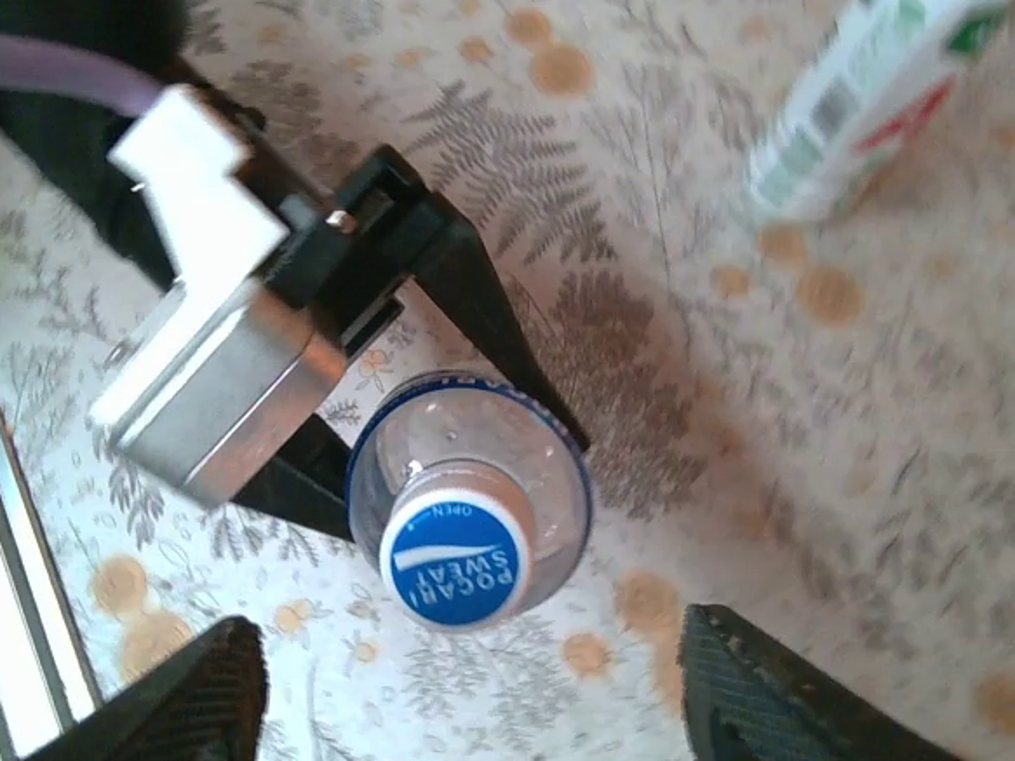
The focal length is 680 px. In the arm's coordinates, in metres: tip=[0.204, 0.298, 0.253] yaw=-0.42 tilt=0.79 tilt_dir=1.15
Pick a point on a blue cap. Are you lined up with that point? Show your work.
Blue cap: pixel (455, 559)
Where the gripper would land if lowered vertically: (475, 644)
Error right in the image ≈ -0.003 m
Error up in the image ≈ 0.015 m
Image right, in the arm's axes = (cos(yaw), sin(yaw)) = (cos(-0.42), sin(-0.42)) = (0.913, -0.408)
Image up, in the arm's axes = (-sin(yaw), cos(yaw)) = (0.408, 0.913)
Move = error right * image right + error up * image up = -0.003 * (0.913, -0.408) + 0.015 * (0.408, 0.913) = (0.003, 0.015) m
Goal = tip + move = (0.204, 0.298) + (0.003, 0.015) = (0.207, 0.313) m
Length of the move = sqrt(0.003^2 + 0.015^2) = 0.015 m
Lined up (within 0.02 m)? 0.015 < 0.02, so yes
